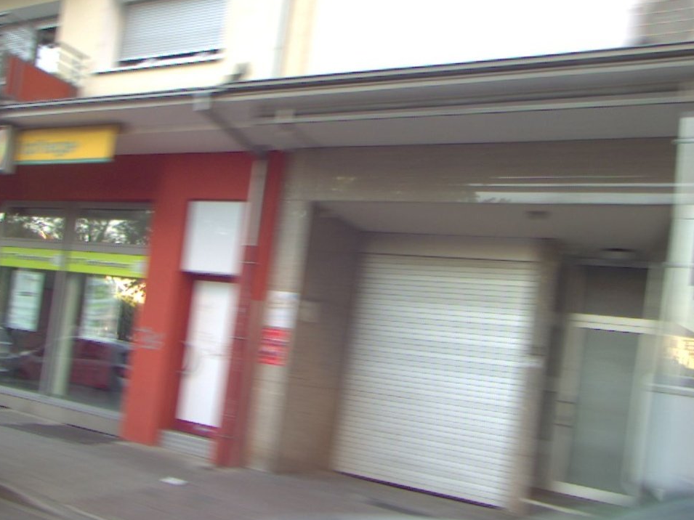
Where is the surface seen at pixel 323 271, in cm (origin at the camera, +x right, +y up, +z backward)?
(-30, -16, -922)

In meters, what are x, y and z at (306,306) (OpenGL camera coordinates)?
(-0.51, -0.55, -8.84)

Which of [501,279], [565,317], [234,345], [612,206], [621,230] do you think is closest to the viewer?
[612,206]

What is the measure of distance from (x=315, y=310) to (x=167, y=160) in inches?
114

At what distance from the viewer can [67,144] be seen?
9.33 meters

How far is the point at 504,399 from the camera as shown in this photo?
8.86 meters

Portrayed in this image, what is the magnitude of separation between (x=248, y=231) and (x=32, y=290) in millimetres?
4260

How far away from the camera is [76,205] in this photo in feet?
35.0

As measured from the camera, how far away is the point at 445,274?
31.2ft

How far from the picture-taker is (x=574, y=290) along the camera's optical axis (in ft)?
32.2

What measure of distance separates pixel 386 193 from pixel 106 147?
3.56 meters

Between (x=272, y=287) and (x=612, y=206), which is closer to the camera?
(x=612, y=206)

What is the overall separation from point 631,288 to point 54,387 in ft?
27.0

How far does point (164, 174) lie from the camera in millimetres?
9749

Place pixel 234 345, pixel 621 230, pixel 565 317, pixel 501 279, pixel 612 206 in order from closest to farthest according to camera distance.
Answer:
1. pixel 612 206
2. pixel 621 230
3. pixel 234 345
4. pixel 501 279
5. pixel 565 317

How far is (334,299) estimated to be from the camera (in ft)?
31.1

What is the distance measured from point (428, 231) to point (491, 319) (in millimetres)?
1352

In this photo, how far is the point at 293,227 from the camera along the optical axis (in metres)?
8.82

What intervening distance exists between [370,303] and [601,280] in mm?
3039

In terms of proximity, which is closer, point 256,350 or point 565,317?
point 256,350

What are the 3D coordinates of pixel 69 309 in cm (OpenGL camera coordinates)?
(-424, -72, -1067)

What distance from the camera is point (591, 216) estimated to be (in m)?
7.60

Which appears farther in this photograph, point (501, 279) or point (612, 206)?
point (501, 279)
